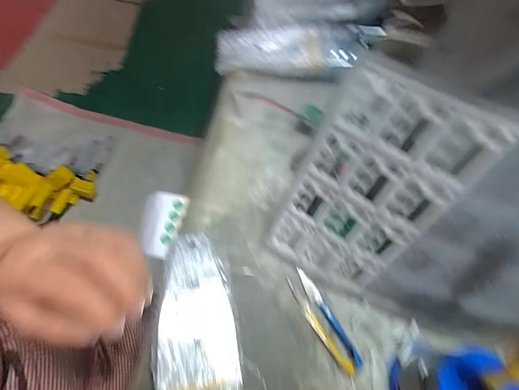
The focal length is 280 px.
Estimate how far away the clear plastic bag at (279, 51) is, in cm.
36.3
